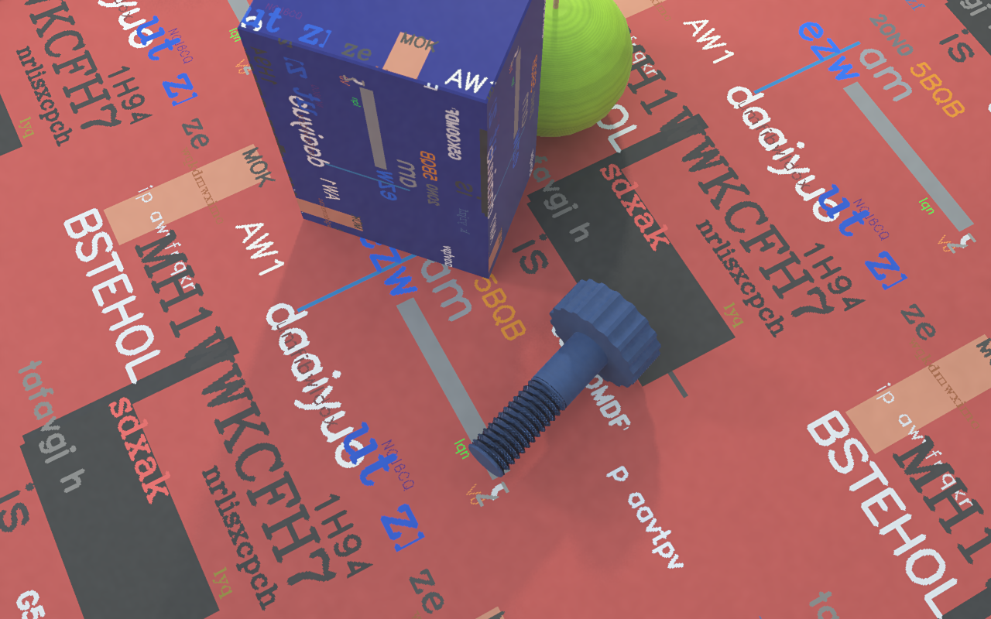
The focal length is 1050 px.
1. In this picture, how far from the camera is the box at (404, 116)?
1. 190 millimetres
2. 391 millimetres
2
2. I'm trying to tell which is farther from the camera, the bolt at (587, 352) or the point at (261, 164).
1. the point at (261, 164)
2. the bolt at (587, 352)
1
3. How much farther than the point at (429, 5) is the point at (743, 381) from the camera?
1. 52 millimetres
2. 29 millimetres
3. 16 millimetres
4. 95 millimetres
4
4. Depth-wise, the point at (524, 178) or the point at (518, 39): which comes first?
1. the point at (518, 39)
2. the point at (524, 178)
1
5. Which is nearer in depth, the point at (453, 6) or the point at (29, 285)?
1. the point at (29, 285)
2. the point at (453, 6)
2
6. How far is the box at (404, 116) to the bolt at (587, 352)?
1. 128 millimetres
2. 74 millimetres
1
